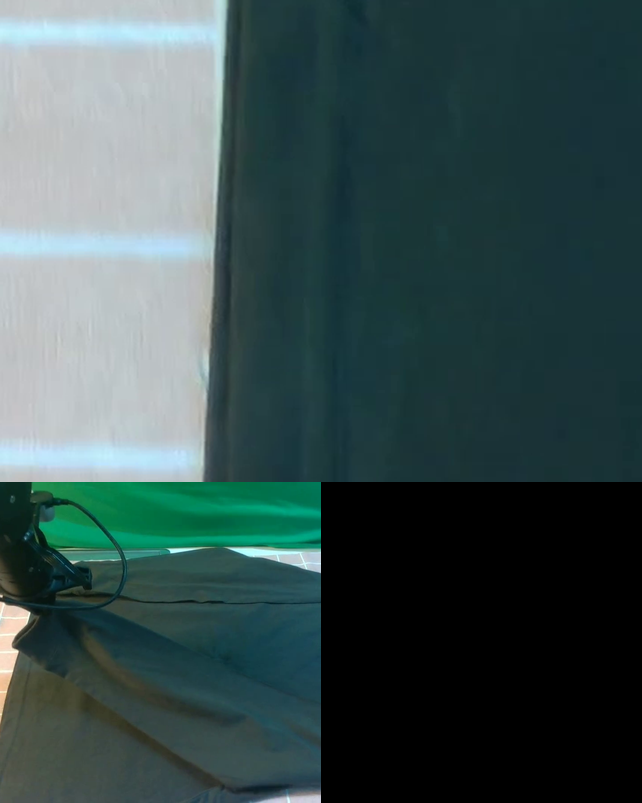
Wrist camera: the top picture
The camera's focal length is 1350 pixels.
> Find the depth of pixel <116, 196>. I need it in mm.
253mm
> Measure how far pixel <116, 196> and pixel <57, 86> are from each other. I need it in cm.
2.3cm
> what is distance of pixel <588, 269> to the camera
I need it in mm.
242mm
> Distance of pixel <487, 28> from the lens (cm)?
24.8cm
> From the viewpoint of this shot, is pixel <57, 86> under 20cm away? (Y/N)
N
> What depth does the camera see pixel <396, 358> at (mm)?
243mm
